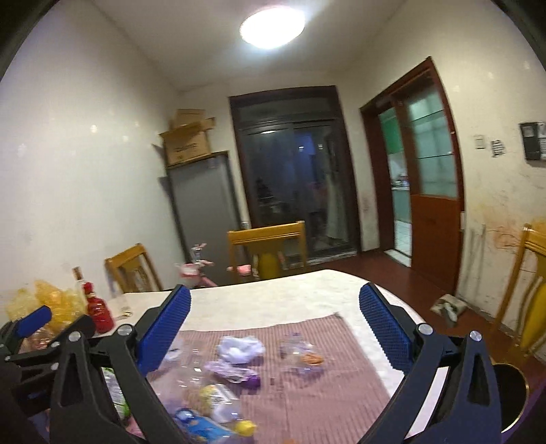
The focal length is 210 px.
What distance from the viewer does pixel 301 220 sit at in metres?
2.967

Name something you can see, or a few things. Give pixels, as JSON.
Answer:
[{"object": "green packet", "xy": [114, 392]}]

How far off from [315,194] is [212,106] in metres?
1.923

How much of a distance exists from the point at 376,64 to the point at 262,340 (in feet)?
9.374

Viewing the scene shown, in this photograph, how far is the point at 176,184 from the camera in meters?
1.890

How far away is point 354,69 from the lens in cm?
226.7

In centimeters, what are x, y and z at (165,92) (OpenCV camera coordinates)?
(-133.2, -160.7, 188.5)

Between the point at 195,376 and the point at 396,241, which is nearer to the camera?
the point at 195,376

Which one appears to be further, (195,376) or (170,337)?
(195,376)

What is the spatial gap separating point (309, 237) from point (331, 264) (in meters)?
0.522

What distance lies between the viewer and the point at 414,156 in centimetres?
185.6

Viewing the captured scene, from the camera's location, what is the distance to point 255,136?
2662mm

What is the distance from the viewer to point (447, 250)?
1.414 meters

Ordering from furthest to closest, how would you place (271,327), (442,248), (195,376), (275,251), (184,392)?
(442,248) → (275,251) → (271,327) → (195,376) → (184,392)

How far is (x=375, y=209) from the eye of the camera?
2795mm

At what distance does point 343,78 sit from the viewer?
7.959ft

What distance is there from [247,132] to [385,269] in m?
2.534

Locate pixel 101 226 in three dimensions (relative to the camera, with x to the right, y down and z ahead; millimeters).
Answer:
(-1036, 8, 923)
